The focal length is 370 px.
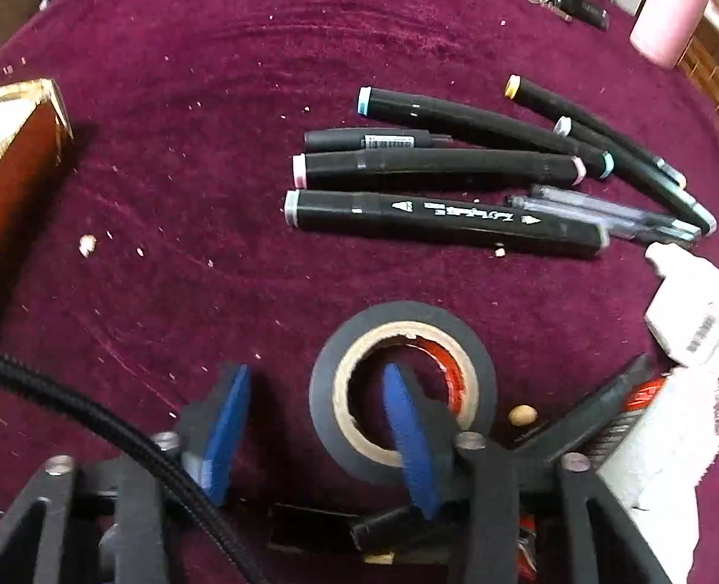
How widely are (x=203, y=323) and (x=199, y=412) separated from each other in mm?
35

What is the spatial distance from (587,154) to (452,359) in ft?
0.411

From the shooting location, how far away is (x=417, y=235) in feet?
0.423

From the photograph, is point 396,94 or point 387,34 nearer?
point 396,94

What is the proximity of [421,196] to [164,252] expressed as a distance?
0.098m

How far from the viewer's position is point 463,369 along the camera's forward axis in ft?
0.365

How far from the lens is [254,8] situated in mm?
187

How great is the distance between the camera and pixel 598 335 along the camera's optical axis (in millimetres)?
123

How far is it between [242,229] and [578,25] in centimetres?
35.4

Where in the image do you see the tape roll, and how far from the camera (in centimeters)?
(331, 395), 10.7 centimeters

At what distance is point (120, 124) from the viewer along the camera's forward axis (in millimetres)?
141

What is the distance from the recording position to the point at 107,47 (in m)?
0.170

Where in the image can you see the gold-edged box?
[5, 168]

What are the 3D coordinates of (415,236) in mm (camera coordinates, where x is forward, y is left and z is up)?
(129, -20, 20)

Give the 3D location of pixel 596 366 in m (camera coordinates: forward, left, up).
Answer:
(0.119, -0.092, -0.029)

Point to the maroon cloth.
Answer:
(190, 138)

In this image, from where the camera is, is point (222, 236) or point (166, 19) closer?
point (222, 236)

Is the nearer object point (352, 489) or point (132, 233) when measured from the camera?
point (352, 489)

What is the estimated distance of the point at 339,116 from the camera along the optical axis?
14.9 centimetres

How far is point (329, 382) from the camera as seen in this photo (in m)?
0.108
